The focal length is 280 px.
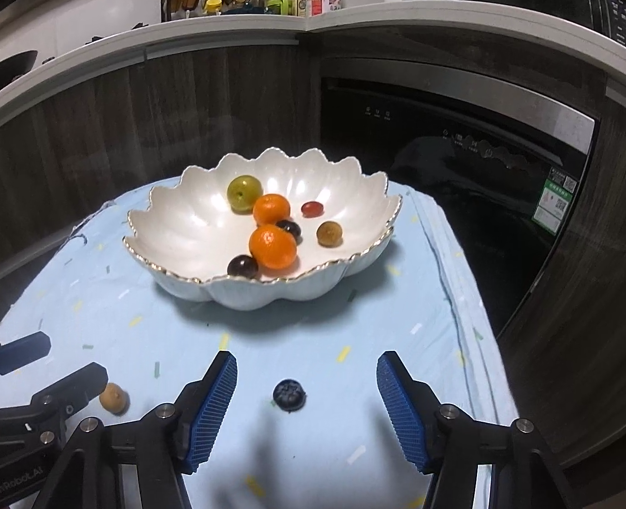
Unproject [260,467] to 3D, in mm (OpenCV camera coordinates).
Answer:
(-31, 128, 131)

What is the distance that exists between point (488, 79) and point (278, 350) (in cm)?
43.3

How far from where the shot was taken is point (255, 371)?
19.0 cm

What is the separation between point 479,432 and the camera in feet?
0.178

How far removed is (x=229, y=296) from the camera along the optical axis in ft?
0.598

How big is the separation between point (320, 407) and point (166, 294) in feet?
0.606

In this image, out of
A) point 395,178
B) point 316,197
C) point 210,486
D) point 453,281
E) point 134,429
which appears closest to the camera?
point 134,429

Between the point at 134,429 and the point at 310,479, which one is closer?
the point at 134,429

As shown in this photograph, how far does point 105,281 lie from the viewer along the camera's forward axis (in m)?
0.263

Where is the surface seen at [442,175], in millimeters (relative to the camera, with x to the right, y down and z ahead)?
(221, -140, 434)

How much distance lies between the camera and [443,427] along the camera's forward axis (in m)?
0.059

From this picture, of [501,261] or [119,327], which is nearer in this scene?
[119,327]

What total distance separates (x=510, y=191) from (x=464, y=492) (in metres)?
0.414

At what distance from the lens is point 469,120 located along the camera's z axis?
1.136 feet

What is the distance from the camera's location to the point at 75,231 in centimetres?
35.0

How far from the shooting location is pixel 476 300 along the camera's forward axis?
0.240 m

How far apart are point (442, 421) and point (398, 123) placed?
0.519 metres

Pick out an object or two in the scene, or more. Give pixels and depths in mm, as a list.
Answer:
- blueberry (289, 394): 163 mm
